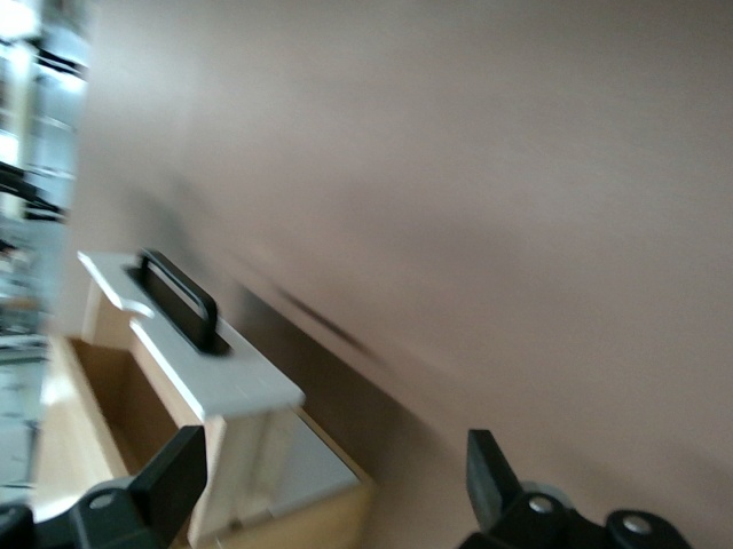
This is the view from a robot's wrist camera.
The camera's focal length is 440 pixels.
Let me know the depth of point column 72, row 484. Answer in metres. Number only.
0.431
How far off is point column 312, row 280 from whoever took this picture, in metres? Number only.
0.514
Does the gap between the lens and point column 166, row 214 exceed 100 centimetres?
No.
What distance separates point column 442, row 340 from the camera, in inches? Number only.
15.2
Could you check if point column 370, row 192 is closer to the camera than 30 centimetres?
No.
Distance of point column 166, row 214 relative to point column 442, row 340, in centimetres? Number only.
64.7
